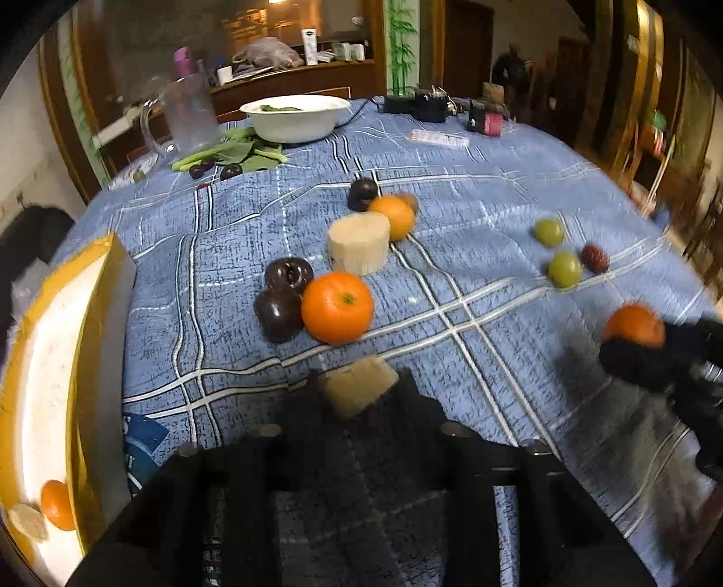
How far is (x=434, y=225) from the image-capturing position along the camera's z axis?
0.200m

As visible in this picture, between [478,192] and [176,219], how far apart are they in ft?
0.968

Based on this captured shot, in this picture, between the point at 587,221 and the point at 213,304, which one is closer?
the point at 213,304

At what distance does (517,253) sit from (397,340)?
0.382 ft

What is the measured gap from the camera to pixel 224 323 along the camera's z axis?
0.490 ft

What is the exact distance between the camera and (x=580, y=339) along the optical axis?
12.9 cm

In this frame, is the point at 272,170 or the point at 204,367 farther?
the point at 272,170

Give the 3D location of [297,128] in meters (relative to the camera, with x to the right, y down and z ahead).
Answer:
(-0.079, -0.218, 0.291)

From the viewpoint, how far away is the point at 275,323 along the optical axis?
132mm

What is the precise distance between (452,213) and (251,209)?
0.566 feet

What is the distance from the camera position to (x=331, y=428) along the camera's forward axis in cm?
11.5

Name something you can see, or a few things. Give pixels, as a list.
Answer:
- yellow box (97, 343)

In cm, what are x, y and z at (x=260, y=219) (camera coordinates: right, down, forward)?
(-7.5, -6.3, 19.3)

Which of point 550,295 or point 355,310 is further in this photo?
point 550,295

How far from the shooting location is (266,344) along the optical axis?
0.463 feet

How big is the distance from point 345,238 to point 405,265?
0.044 meters

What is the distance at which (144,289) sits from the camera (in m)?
0.172

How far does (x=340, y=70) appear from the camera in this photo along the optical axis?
76.2cm
